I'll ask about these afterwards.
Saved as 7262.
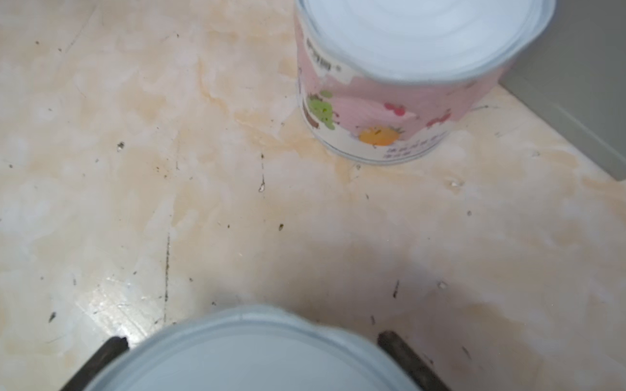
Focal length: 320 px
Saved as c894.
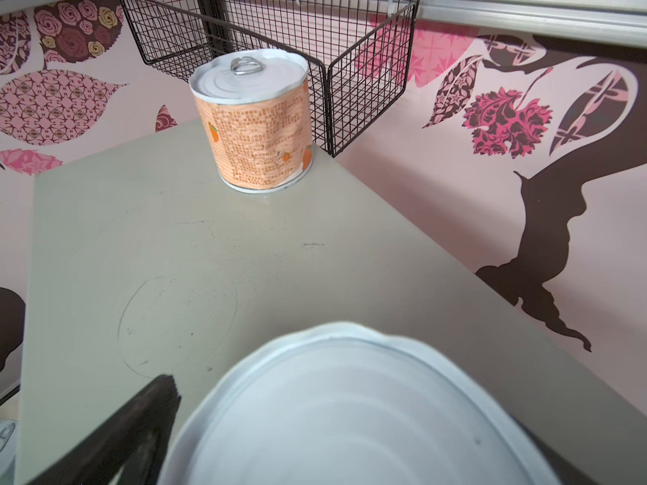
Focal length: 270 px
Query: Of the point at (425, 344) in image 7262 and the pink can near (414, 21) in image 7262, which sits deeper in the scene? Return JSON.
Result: {"value": "point at (425, 344) in image 7262"}
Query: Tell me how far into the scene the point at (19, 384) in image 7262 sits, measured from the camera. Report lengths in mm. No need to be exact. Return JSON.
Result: {"value_mm": 121}
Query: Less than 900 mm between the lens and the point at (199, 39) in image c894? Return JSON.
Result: {"value": true}
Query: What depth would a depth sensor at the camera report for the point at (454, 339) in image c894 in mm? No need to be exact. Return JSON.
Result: {"value_mm": 128}
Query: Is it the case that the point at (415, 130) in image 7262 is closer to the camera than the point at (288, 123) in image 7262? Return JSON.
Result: {"value": true}
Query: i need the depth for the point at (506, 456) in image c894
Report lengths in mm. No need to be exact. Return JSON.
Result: {"value_mm": 69}
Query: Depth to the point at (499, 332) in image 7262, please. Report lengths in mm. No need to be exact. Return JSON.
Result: {"value_mm": 138}
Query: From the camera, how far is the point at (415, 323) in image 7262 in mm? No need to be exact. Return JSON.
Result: {"value_mm": 137}
